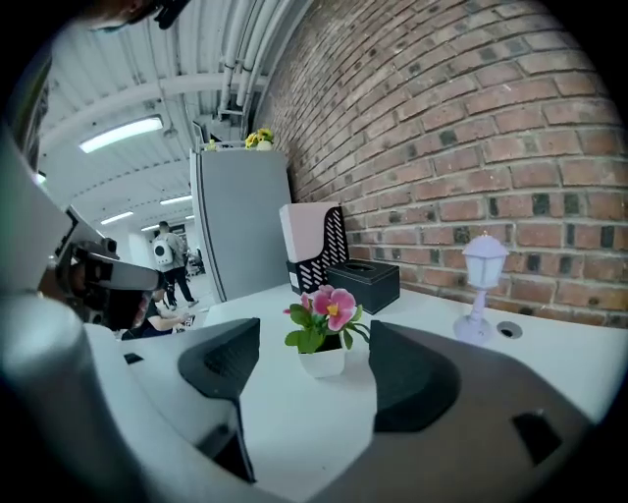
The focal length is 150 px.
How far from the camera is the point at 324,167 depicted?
0.671 metres

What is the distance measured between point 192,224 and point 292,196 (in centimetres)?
518.7

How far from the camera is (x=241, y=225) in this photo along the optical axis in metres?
0.759

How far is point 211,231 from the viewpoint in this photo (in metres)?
0.678

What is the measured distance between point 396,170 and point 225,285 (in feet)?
2.996

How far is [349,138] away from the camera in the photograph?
0.495 metres

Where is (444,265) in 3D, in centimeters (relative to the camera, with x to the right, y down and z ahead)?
(35.0, 5.4, 31.9)

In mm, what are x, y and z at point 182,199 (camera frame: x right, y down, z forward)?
(-3911, -1353, 3404)

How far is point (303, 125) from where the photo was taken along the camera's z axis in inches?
28.74

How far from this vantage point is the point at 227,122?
58.82 inches

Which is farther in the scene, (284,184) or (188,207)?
(188,207)

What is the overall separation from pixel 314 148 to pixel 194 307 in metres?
3.409

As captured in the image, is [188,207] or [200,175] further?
[188,207]

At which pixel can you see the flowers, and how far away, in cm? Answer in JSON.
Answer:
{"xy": [324, 330], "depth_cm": 17.4}

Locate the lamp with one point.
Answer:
[481, 286]

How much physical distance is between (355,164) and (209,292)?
3.989m

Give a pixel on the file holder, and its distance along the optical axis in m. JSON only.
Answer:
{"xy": [314, 246], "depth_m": 0.555}

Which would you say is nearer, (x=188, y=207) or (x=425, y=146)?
(x=425, y=146)

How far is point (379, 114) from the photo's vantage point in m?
0.362

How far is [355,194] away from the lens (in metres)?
0.544
